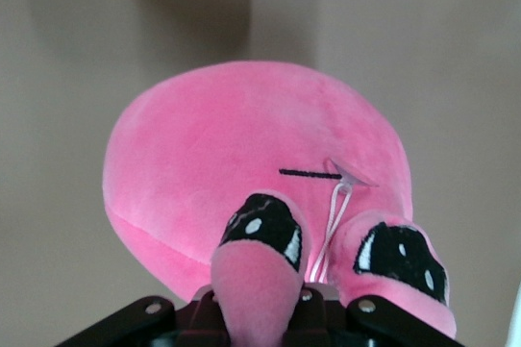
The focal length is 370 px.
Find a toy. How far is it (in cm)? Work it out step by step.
Pixel: (258, 180)
Edges: (113, 227), (409, 191)
Span in the image = sqrt((409 - 113)^2 + (227 - 191)^2) = 298 px
Real span ≈ 16.8 cm
Distance from the camera = focal length * real span / span in the image = 370 * 16.8 / 298 = 20.9 cm
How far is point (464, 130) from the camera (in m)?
0.519
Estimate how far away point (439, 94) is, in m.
0.501
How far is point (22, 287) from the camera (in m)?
0.506
